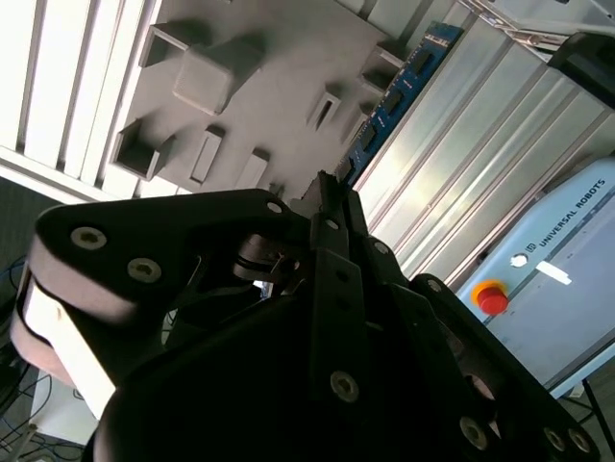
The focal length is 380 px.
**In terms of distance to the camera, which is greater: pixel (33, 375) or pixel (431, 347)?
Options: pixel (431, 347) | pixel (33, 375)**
pixel (33, 375)

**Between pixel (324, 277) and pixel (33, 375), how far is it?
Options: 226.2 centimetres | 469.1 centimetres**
226.2 centimetres

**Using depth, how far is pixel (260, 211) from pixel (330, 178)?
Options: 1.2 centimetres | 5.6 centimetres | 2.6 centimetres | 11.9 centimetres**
5.6 centimetres

